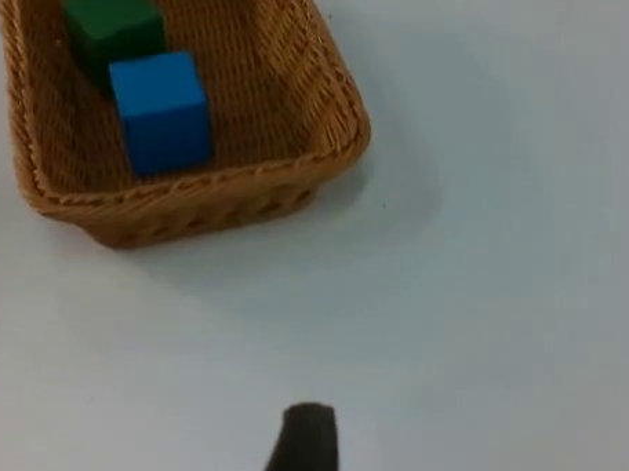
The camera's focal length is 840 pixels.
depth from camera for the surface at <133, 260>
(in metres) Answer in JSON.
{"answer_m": 0.493}
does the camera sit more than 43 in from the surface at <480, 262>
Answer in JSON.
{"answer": false}
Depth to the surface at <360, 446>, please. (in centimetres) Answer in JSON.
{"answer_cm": 42.1}
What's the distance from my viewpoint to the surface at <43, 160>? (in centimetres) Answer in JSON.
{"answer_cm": 46.1}
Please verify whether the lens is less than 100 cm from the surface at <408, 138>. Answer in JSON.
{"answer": true}
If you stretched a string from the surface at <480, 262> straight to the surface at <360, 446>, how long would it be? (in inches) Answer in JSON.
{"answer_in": 5.5}
